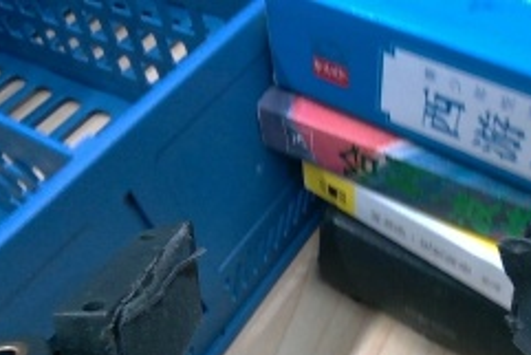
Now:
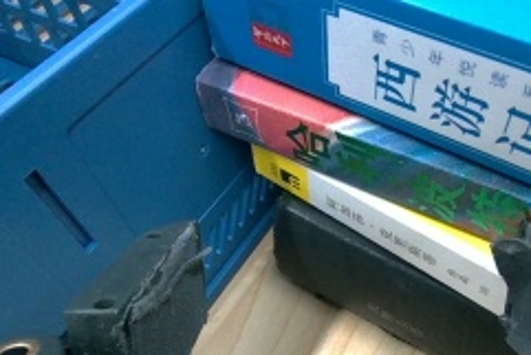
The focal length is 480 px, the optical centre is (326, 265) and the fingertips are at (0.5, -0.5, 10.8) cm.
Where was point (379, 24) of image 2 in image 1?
[430, 64]
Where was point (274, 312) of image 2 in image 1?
[316, 313]
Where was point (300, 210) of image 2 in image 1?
[345, 222]
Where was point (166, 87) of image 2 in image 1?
[234, 112]
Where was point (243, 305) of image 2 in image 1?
[287, 307]
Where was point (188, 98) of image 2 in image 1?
[249, 121]
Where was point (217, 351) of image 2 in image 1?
[263, 349]
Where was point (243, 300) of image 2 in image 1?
[287, 303]
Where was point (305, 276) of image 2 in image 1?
[345, 282]
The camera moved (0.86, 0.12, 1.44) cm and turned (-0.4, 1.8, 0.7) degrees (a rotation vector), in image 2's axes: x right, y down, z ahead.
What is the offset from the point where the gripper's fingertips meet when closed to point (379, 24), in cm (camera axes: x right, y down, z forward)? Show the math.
Match in image 1: (430, 64)
Lens distortion: small
Corrected for the turn = (430, 64) rotated by (0.4, -1.8, -0.7) degrees = (412, 60)
Disparity in y = 60 - 24 = 36 px
Pixels from centre = 60 - 265 = -205 px
Depth = (focal length * move down - pixels from centre * move ahead) / disparity = (480 * 0.12 - (-205) * 1.44) / 36 = (57.6 - (-295.2)) / 36 = 352.8 / 36 = 9.8 cm
Right of the camera = (x - centre x) * depth / focal length = (379 - 326) * 9.8 / 480 = 1.1 cm
Down from the camera = (y - centre y) * depth / focal length = (24 - 265) * 9.8 / 480 = -4.9 cm
Offset = (right, down, depth) - fingertips = (1.1, -4.9, 9.8) - (0.5, -0.5, 10.8) = (0.6, -4.4, -1.0) cm
Between the fingers? no
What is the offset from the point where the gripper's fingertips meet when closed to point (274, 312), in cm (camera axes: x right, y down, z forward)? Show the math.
Match in image 1: (316, 313)
Lens distortion: small
Corrected for the turn = (316, 313) rotated by (0.4, -1.8, -0.7) degrees = (301, 310)
Disparity in x = 301 - 274 = 27 px
Pixels from centre = 301 - 326 = -25 px
Depth = (focal length * move right - pixels from centre * move ahead) / disparity = (480 * 0.86 - (-25) * 1.44) / 27 = (412.8 - (-36)) / 27 = 448.8 / 27 = 16.6 cm
Right of the camera = (x - centre x) * depth / focal length = (274 - 326) * 16.6 / 480 = -1.8 cm
Down from the camera = (y - centre y) * depth / focal length = (312 - 265) * 16.6 / 480 = 1.6 cm
Offset = (right, down, depth) - fingertips = (-1.8, 1.6, 16.6) - (0.5, -0.5, 10.8) = (-2.3, 2.1, 5.8) cm
Between the fingers? no
